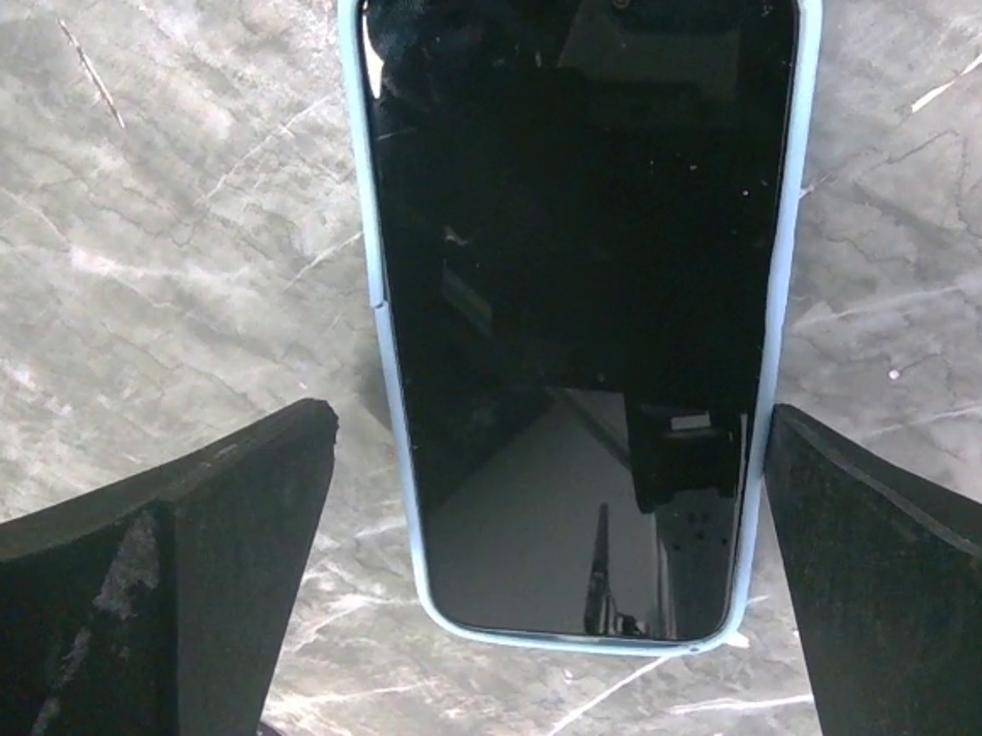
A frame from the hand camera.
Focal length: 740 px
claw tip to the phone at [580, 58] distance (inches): 2.7
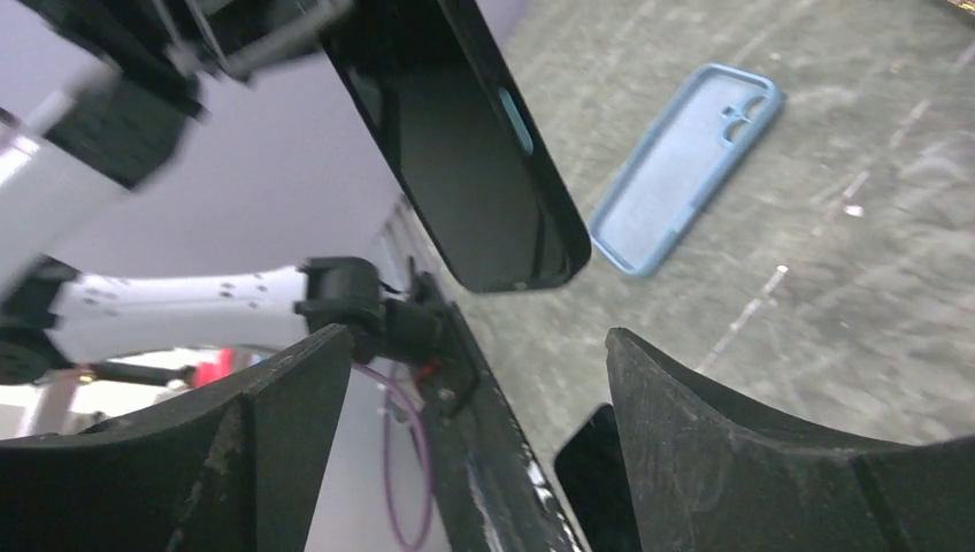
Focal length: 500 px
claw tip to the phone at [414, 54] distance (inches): 3.5
